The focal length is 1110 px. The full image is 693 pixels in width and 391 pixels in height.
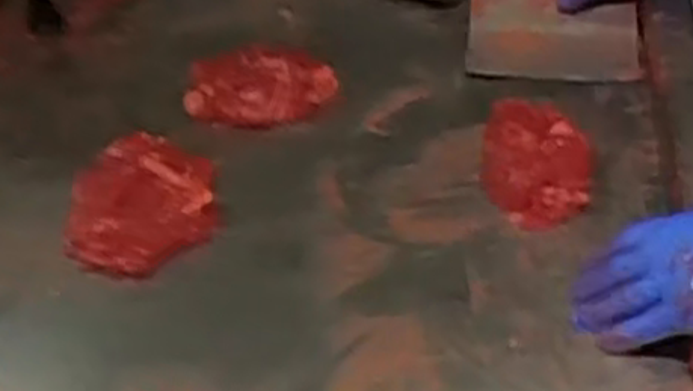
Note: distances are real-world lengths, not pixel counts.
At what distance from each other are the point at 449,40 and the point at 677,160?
0.243m

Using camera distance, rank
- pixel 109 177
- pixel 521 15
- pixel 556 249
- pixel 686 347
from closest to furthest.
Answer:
pixel 686 347 → pixel 556 249 → pixel 109 177 → pixel 521 15

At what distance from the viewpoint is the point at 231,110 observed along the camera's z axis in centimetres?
90.2

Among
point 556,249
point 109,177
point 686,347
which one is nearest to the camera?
point 686,347

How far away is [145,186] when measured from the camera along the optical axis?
83.3cm

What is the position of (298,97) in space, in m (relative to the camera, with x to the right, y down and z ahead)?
(-0.038, -0.079, 0.904)

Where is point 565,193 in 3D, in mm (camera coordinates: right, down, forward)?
(153, -1, 768)

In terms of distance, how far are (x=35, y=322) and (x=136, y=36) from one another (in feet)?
1.075

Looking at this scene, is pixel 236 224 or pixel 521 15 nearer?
pixel 236 224

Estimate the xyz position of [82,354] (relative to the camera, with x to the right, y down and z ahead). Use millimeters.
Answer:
(-168, 101, 734)

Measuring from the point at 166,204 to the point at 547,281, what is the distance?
0.918 feet

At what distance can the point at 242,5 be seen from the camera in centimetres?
102.2

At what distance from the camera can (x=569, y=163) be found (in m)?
0.778

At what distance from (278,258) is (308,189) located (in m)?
0.079

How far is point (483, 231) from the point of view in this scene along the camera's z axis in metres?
0.784

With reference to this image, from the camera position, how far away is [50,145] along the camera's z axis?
0.930 m

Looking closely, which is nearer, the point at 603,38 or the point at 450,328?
the point at 450,328

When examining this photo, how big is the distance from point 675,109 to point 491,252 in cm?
17.9

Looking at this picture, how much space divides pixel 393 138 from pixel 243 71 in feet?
0.459

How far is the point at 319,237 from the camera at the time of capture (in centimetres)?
80.3

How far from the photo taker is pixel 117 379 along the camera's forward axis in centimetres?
71.0

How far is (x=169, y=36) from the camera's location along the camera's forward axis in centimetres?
100.1

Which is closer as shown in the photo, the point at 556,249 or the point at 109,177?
the point at 556,249
